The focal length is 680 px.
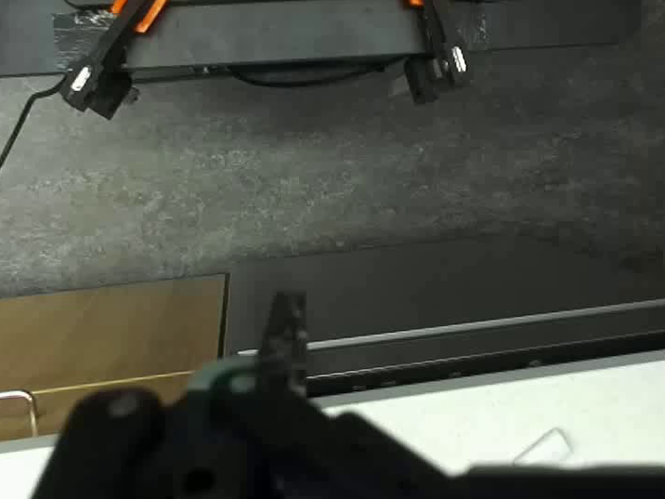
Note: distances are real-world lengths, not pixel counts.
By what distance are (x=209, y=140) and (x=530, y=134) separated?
2.457 ft

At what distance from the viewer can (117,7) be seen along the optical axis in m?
0.557

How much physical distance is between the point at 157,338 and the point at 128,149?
2.199 feet

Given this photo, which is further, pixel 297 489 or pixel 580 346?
pixel 580 346

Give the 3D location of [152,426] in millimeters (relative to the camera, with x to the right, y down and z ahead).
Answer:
(-27, 27, 106)

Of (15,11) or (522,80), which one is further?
(522,80)

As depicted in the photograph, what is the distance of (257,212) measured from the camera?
1555 millimetres

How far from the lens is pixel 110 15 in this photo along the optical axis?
0.582 metres

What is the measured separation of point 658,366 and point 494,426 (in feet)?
0.574

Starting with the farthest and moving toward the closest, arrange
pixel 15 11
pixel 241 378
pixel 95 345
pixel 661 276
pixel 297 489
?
1. pixel 661 276
2. pixel 95 345
3. pixel 15 11
4. pixel 241 378
5. pixel 297 489

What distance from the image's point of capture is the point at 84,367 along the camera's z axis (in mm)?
880

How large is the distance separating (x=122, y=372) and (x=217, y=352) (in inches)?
4.70

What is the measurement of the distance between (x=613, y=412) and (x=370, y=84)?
1050 millimetres

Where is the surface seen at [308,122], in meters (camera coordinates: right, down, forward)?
(-0.053, -0.289, 1.540)

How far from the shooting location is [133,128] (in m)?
1.511

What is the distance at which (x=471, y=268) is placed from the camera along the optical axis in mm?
1161

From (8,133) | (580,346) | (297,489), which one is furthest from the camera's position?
(8,133)

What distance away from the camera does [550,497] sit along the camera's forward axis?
0.300 ft

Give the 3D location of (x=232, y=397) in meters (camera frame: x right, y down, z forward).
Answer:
(-0.016, 0.024, 0.113)

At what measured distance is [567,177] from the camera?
1.621 m

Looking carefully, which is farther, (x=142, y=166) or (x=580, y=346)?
(x=142, y=166)

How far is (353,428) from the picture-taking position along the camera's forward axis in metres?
0.097

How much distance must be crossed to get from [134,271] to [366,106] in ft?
2.111
